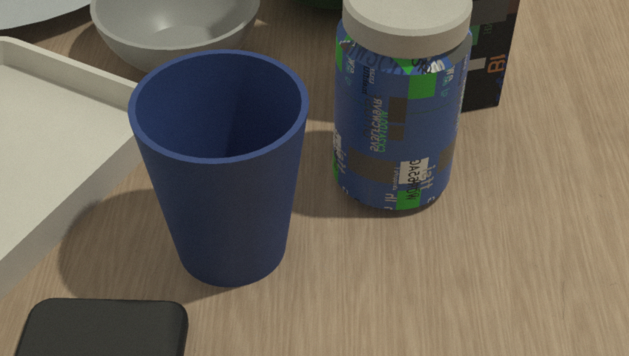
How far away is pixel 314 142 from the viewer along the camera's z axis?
455 mm

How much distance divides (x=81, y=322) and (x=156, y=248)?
2.18 inches

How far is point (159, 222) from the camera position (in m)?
0.412

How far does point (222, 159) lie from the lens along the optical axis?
0.315 metres

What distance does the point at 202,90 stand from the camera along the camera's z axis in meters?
0.373

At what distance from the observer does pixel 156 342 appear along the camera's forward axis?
352mm

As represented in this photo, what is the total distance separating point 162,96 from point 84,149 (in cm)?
10.4

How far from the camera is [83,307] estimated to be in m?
0.364

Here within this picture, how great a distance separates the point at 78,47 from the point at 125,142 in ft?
0.402

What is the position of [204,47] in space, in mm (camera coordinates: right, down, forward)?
(-60, -71, 454)

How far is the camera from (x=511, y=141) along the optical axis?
17.98 inches

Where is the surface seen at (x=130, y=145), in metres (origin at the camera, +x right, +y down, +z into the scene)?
(-0.094, -0.017, 0.428)

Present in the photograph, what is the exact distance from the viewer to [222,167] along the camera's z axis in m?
0.316

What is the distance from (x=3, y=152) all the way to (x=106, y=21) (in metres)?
0.102

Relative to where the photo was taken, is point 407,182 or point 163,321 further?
point 407,182

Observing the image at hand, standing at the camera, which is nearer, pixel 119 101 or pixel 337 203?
pixel 337 203
